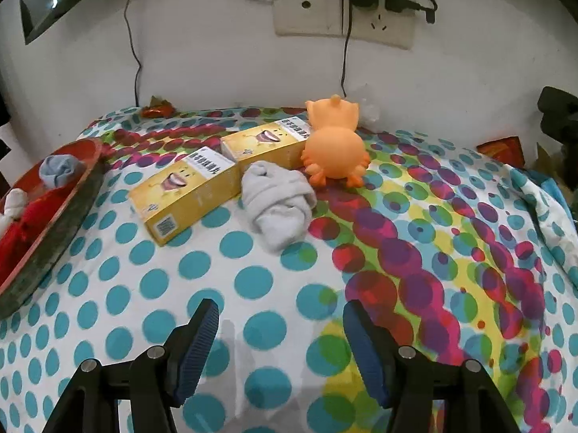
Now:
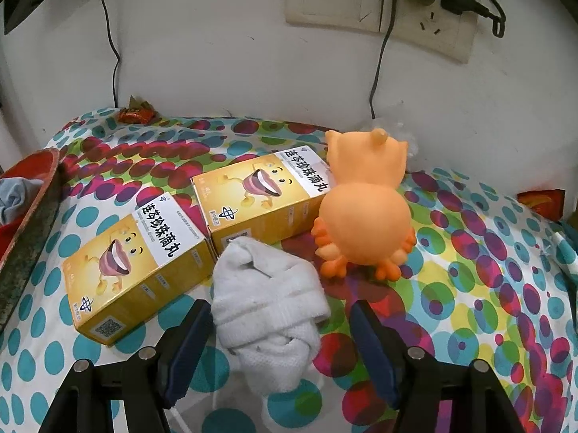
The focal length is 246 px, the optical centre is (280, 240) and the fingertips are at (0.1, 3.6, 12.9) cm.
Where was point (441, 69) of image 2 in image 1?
[391, 55]
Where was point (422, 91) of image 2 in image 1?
[379, 73]
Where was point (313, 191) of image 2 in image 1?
[301, 138]
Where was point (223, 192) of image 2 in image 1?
[244, 142]
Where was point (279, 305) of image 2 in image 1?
[283, 186]
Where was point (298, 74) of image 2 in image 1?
[287, 71]
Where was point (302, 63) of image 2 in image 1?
[289, 62]
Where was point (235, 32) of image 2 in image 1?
[238, 43]
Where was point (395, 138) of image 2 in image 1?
[349, 101]
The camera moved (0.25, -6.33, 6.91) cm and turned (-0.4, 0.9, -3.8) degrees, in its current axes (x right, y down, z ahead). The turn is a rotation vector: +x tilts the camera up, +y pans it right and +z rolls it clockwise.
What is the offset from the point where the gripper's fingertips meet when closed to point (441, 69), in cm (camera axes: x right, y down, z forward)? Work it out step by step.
In image 1: (391, 55)
Lens distortion: too large to triangulate
Estimated depth ≈ 14.3 cm
Right of the camera ≈ 14.5 cm
Down from the camera ≈ -15.4 cm
Offset = (right, down, depth) - fingertips = (14.5, -15.4, 14.3) - (0.1, 3.6, 12.9) = (14.4, -19.0, 1.4) cm
Between the fingers? no
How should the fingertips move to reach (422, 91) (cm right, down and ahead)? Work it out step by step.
In image 1: (379, 73)
Lens distortion: too large to triangulate
Estimated depth ≈ 16.8 cm
Right of the camera ≈ 13.2 cm
Down from the camera ≈ -13.9 cm
Offset = (right, down, depth) - fingertips = (13.2, -13.9, 16.8) - (0.1, 3.6, 12.9) = (13.1, -17.5, 3.9) cm
Between the fingers? no
